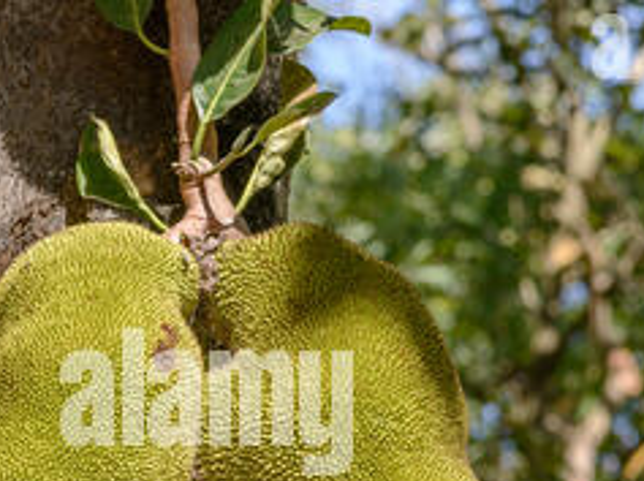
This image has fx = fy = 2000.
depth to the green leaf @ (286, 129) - 1.6 meters.
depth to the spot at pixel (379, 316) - 1.5 meters.
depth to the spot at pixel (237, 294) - 1.5 meters.
